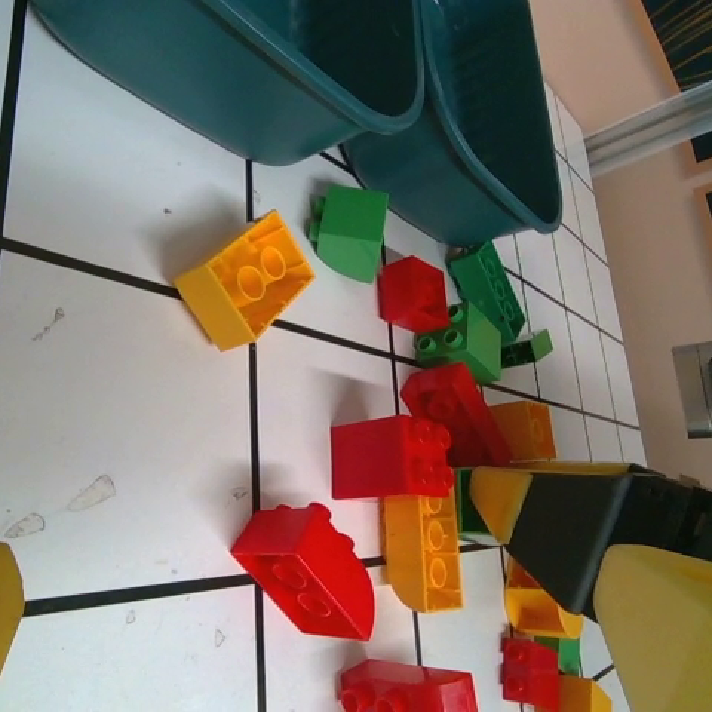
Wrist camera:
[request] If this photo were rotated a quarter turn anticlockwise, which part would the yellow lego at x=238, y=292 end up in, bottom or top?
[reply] Bottom
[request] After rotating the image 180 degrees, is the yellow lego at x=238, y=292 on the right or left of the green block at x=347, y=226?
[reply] Right
